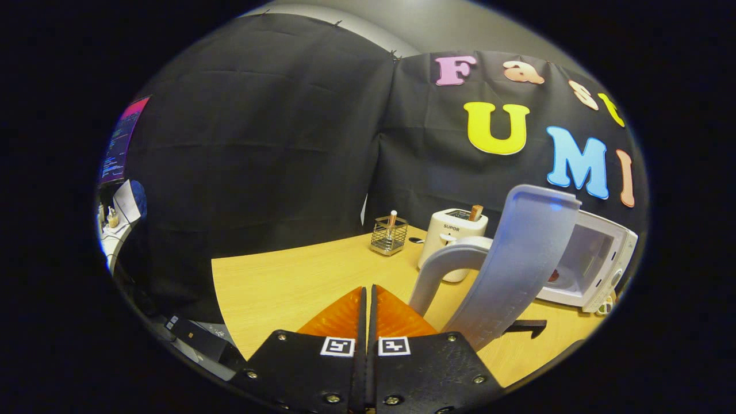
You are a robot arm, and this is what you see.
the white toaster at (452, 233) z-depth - 37cm
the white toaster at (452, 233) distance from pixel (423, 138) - 69cm
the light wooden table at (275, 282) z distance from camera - 33cm
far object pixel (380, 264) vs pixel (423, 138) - pixel (423, 138)
